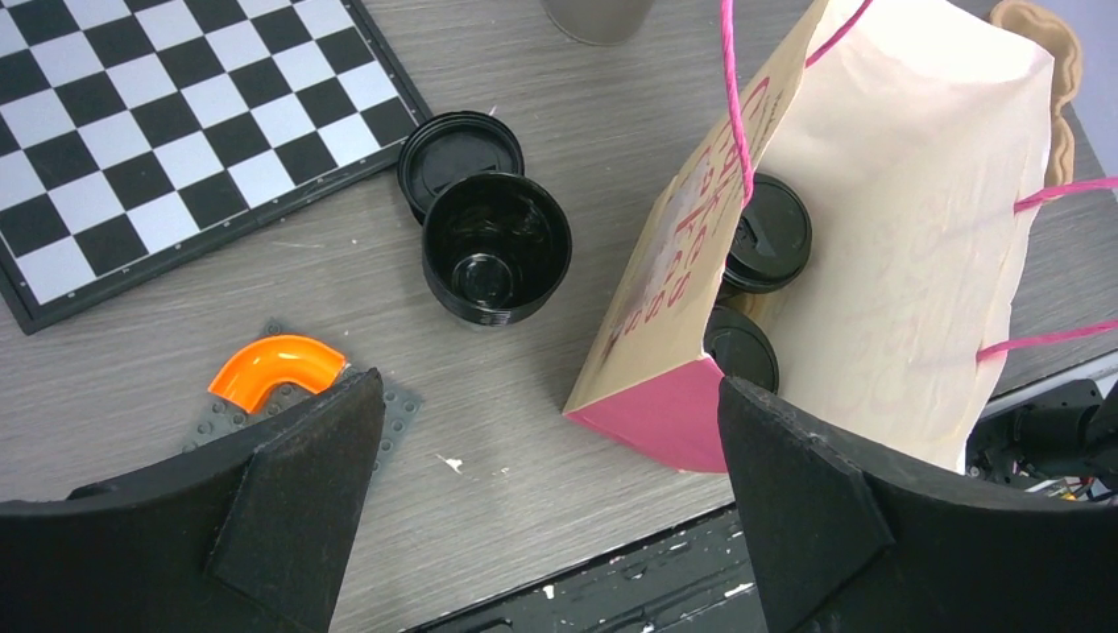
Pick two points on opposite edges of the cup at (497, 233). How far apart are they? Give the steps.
Real size ≈ 9.2 cm
Opposite edges: (497, 173), (497, 325)
Apparent size = 325 - 173 = 152 px
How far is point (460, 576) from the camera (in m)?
0.412
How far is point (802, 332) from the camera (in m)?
0.375
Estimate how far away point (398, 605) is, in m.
0.400
